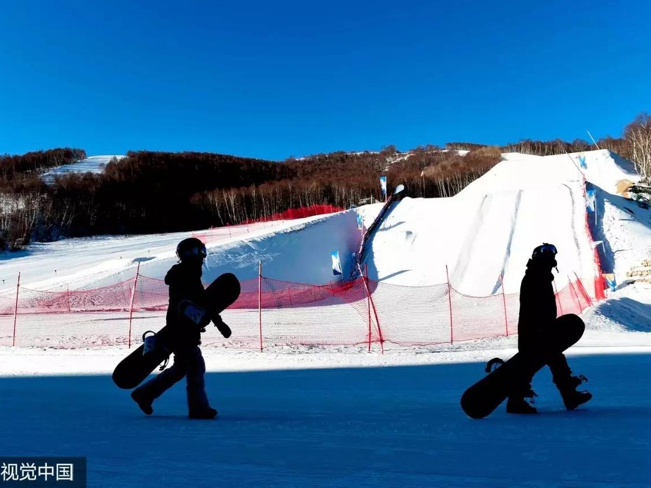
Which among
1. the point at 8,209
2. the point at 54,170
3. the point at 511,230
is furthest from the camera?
the point at 54,170

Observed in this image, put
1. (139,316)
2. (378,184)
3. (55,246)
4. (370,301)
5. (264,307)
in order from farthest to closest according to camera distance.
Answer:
(378,184)
(55,246)
(264,307)
(139,316)
(370,301)

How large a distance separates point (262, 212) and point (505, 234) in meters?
42.3

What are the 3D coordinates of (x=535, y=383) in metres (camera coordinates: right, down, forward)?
(2.60, 1.73, 5.72)

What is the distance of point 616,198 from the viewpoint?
24.6 meters

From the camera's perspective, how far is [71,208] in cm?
5473

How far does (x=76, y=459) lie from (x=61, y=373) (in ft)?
20.6

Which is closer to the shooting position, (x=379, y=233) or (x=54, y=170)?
(x=379, y=233)

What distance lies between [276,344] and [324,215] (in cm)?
2330

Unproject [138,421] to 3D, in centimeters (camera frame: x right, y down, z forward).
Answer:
(-152, 145, 381)

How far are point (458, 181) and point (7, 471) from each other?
6292 cm

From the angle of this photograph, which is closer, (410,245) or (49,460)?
(49,460)

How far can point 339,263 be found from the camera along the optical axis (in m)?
26.1

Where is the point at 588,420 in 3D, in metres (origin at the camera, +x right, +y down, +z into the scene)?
(1.94, 1.30, 3.41)

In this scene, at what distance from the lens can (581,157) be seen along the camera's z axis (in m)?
37.3

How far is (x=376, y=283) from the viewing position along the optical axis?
24.0 meters

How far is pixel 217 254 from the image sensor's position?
24929 millimetres

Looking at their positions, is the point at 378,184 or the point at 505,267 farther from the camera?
the point at 378,184

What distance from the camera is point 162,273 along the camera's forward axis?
73.5ft

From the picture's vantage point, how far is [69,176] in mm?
68011

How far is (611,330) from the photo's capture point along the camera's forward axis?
12326 mm

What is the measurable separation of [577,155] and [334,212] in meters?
21.6

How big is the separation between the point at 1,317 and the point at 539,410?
57.7ft
